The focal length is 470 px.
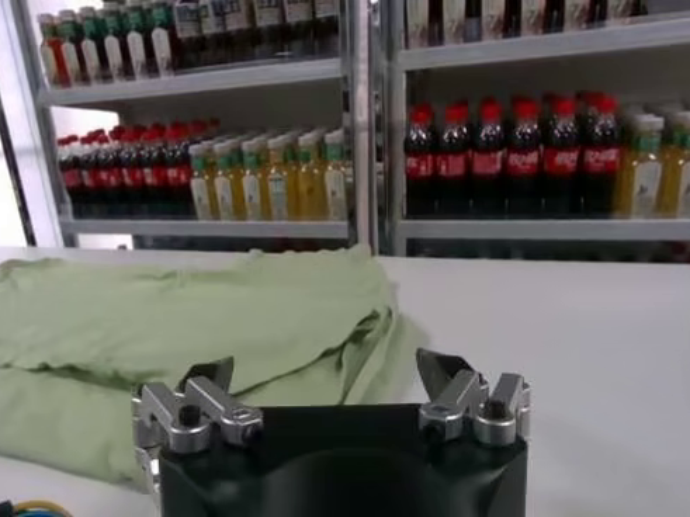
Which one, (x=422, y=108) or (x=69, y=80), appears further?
(x=69, y=80)

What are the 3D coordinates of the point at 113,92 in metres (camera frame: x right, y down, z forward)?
(-0.594, -0.426, 1.157)

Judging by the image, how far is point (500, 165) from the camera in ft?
3.262

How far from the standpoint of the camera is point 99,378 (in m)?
0.352

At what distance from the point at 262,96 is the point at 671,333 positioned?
1233 mm

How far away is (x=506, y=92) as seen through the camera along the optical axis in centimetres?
122.8

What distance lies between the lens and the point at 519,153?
0.974 metres

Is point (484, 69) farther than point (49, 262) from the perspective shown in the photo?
Yes

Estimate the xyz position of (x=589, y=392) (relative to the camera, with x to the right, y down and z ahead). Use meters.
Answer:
(0.163, 0.090, 0.320)

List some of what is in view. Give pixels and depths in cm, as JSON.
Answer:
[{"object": "shirt", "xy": [144, 323], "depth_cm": 44.7}]

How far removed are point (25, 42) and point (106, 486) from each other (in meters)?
2.275

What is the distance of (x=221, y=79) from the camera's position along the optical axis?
3.508 ft

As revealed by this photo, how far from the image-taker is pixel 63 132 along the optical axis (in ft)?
6.509

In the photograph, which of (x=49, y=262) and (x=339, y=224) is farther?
(x=339, y=224)

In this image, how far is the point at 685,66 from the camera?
114.6 centimetres

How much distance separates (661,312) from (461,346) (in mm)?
190

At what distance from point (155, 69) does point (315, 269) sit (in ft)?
2.900

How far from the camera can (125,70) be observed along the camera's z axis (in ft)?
3.856
